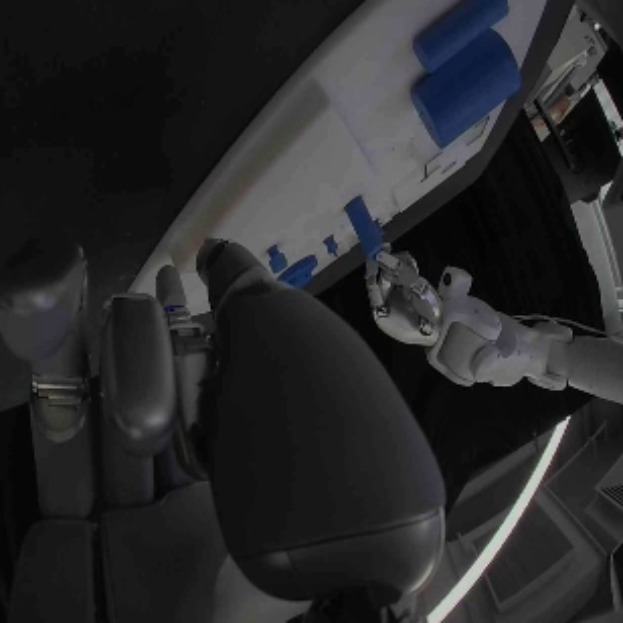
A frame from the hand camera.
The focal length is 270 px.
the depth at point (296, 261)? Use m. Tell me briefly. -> Relative to the camera, point (296, 261) sits at a depth of 0.337 metres.
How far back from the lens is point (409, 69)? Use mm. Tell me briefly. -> Seen from the camera, point (409, 69) lies at a depth of 119 millimetres.
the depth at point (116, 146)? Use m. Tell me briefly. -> Measured from the camera, point (116, 146) is 0.071 metres away.
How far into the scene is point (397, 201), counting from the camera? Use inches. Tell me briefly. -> The camera sees point (397, 201) at a depth of 13.5 inches.
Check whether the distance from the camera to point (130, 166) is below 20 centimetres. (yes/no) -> Yes
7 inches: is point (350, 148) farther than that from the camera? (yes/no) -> No
